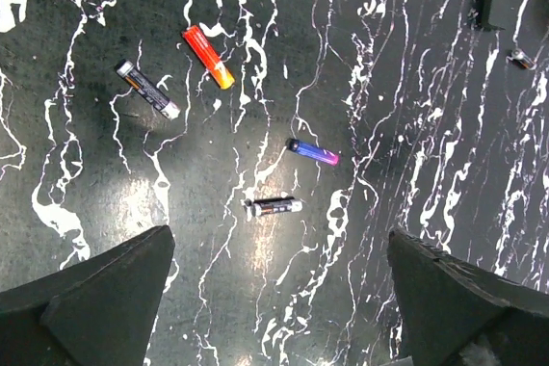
In this image, the bluish-purple battery sits on the gripper's right.
The distance from the camera to the bluish-purple battery comes out to 29.1 centimetres.
